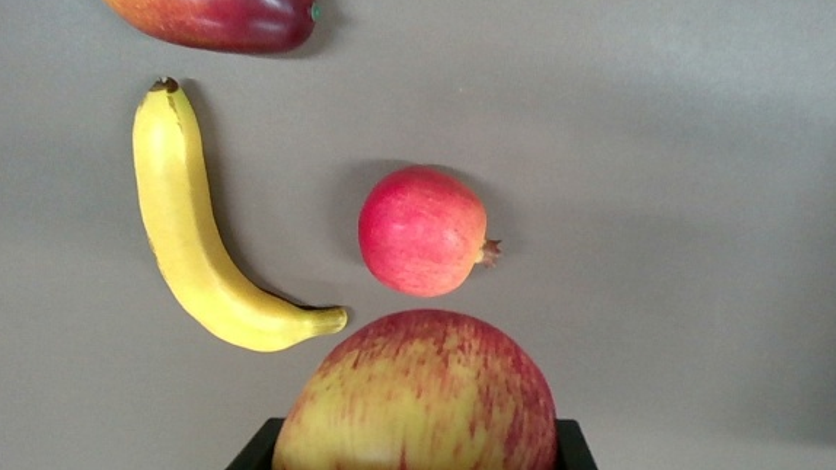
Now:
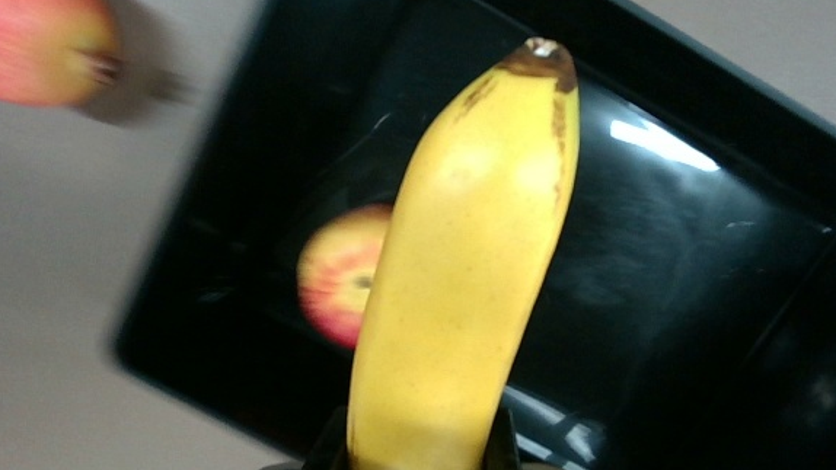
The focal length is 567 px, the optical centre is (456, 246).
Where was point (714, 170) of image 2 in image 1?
out of view
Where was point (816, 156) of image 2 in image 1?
out of view
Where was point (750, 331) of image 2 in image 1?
out of view
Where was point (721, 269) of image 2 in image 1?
out of view
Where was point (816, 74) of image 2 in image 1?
out of view
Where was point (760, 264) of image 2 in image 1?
out of view
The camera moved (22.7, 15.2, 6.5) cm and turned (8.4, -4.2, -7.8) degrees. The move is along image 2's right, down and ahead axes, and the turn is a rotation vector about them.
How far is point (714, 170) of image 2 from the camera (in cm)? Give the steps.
Same point in image 1: out of view, so can't triangulate
Estimated depth ≈ 31.5 cm
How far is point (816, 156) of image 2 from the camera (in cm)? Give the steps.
Same point in image 1: out of view, so can't triangulate
Estimated depth ≈ 25.2 cm
